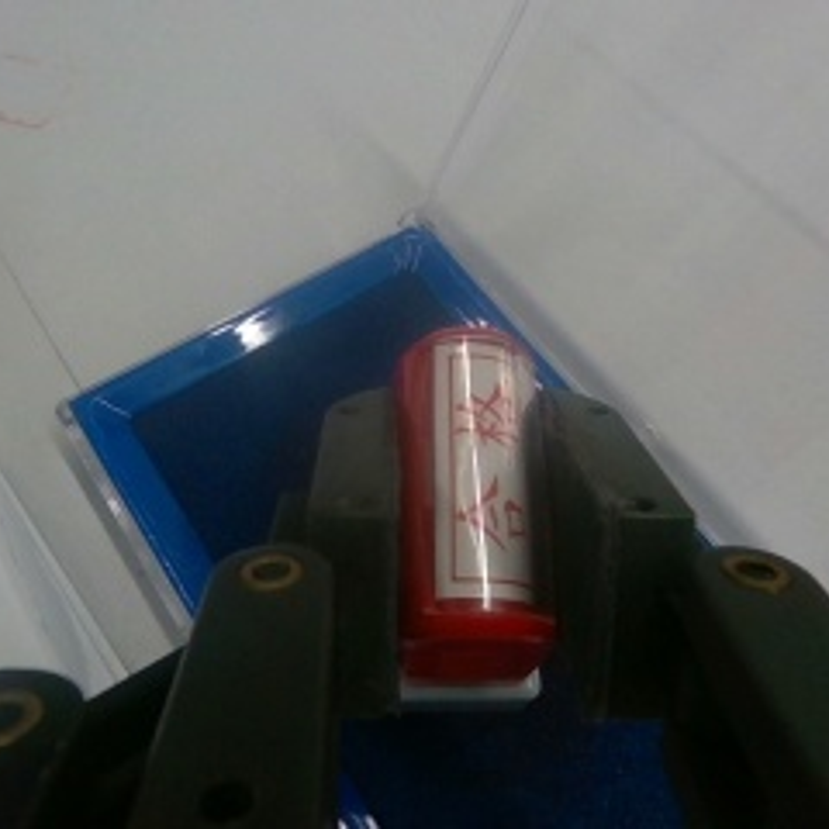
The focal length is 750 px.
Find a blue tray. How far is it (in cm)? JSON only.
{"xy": [195, 430], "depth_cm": 14.0}
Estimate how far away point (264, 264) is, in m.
0.18
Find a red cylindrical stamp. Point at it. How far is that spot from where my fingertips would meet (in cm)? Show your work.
Where the fingertips would meet: at (458, 457), depth ≈ 11.2 cm
Red cylindrical stamp: at (474, 620), depth ≈ 8.3 cm
Forward = object depth − fingertip depth = 8.3 − 11.2 = -2.9 cm
Right of the fingertips ≈ 0.0 cm
Down from the fingertips ≈ 1.6 cm
Distance = √(forward² + right² + down²) = √((-2.9)² + 0.0² + 1.6²) = 3.3 cm
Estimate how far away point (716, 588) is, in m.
0.07
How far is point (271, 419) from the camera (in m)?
0.14
